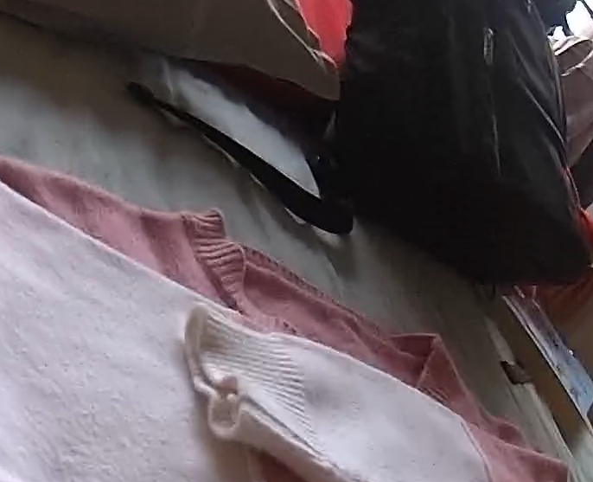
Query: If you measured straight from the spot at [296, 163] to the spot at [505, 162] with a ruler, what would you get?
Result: 7.4 inches.
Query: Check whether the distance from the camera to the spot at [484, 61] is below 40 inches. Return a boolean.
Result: True
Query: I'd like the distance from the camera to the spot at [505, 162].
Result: 21.8 inches.
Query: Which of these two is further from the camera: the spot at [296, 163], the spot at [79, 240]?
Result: The spot at [296, 163].
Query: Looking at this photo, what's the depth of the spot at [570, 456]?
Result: 25.8 inches.
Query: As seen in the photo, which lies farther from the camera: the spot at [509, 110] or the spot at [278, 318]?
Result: The spot at [509, 110].
